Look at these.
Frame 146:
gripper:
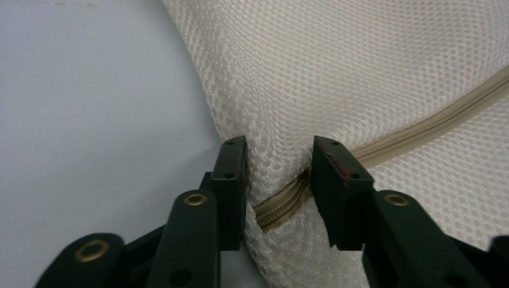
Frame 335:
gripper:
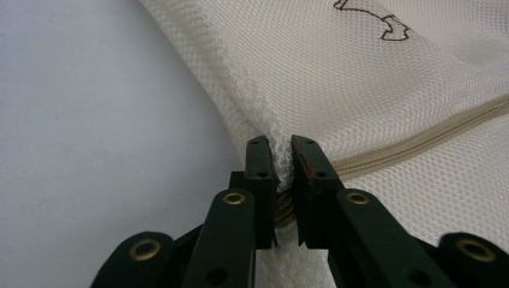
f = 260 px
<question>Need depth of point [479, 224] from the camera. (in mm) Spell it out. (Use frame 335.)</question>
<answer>one hundred forty-five millimetres</answer>
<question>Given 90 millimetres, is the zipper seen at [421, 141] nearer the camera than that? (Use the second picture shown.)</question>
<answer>no</answer>
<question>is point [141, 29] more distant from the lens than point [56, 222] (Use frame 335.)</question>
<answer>yes</answer>
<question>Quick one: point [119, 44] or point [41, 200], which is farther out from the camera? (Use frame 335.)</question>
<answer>point [119, 44]</answer>
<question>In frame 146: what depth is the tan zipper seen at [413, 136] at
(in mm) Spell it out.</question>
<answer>one hundred forty-five millimetres</answer>
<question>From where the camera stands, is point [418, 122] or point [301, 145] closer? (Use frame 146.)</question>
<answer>point [301, 145]</answer>
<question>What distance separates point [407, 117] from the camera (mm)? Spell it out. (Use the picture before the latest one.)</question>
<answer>one hundred forty-nine millimetres</answer>
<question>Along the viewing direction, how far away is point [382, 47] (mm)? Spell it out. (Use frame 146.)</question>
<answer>one hundred seventy-three millimetres</answer>
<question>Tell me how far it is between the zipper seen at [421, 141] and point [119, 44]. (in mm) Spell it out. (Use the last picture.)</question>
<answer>two hundred eight millimetres</answer>
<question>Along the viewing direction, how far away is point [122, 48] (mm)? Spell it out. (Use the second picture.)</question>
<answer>one hundred sixty-nine millimetres</answer>
